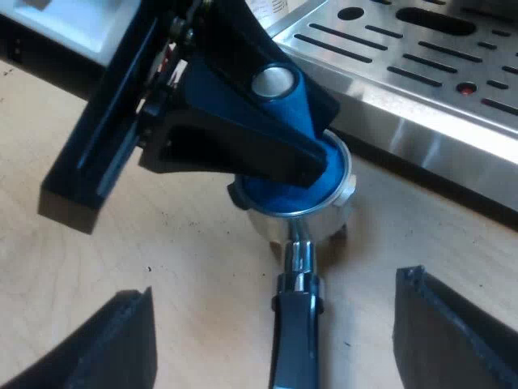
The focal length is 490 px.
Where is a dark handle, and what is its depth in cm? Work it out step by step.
Location: (295, 336)
Opposite edges: (273, 340), (317, 340)
Size in the image = 317 - 273 = 44 px
Actual size ≈ 2.0 cm
Depth = focal length × actual size / size in the image = 490 × 2.0 / 44 = 22.3 cm
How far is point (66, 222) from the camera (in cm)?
16.7
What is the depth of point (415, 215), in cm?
29.7
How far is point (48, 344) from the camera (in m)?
0.285
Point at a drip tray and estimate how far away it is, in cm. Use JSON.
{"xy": [419, 72], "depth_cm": 29.6}
